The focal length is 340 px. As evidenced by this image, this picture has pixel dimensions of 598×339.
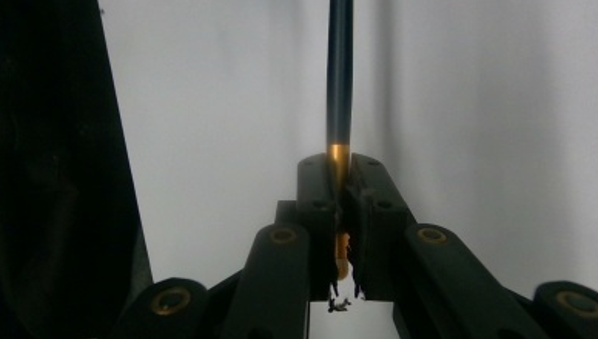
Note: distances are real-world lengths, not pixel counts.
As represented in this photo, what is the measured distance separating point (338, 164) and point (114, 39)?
0.156 meters

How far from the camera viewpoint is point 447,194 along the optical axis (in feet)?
0.524

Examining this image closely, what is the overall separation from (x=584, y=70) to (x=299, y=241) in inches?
6.40

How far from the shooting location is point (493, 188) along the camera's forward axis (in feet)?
0.513

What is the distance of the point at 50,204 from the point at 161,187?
59 millimetres

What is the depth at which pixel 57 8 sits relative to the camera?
0.182m

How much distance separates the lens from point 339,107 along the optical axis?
89mm

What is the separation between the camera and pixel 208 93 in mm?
174

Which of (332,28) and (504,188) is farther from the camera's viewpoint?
(504,188)

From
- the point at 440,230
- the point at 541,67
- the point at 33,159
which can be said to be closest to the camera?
the point at 440,230

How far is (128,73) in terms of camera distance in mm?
179

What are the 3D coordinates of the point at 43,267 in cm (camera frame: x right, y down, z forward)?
(-14.0, 5.4, 18.5)

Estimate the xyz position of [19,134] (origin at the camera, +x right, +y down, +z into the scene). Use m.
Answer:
(-0.137, -0.017, 0.165)

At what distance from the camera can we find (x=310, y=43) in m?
0.164

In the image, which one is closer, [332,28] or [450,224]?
[332,28]

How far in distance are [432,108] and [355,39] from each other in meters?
0.050

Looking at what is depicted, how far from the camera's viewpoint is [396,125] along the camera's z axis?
6.34 inches
